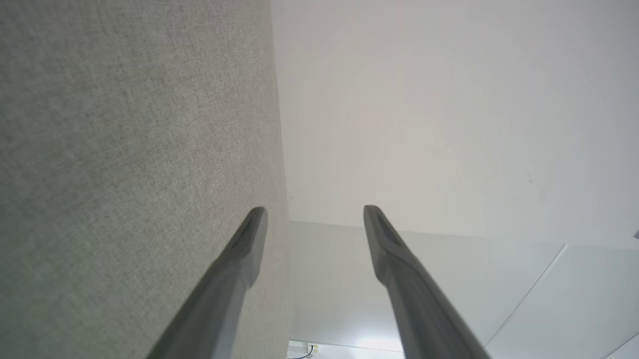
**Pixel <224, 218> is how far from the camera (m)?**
0.21 m.

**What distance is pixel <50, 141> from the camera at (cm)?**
9 cm.

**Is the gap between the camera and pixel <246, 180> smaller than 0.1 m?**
No.

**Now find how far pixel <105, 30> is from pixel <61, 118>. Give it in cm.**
4 cm.

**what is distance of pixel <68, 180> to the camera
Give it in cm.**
9 cm.

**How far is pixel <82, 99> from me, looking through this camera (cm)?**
9 cm.

